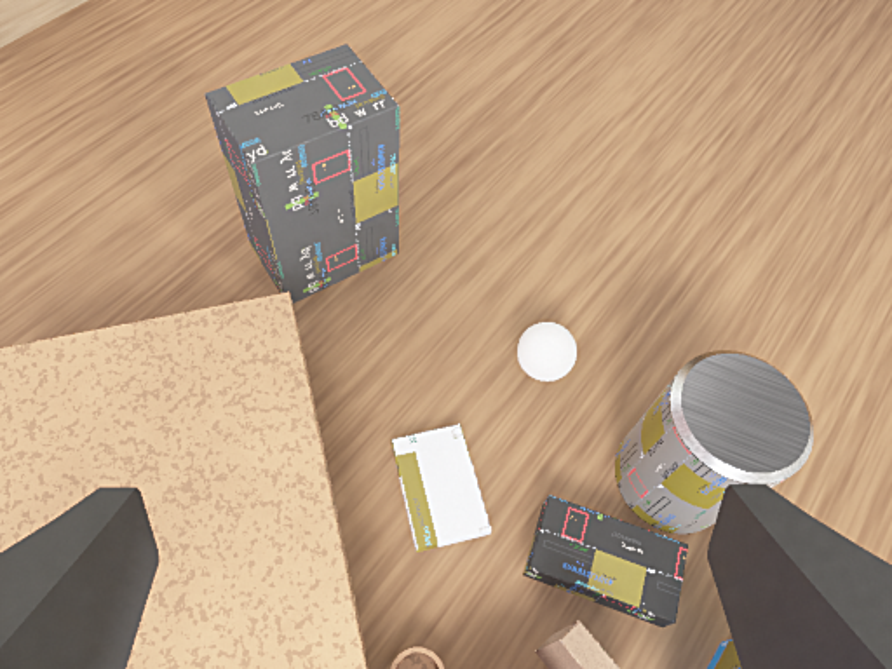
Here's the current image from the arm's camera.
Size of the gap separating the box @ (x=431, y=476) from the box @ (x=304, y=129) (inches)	5.0 inches
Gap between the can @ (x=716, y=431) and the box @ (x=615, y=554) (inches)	0.4 inches
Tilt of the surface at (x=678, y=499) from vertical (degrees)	0°
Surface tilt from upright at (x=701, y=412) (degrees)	90°
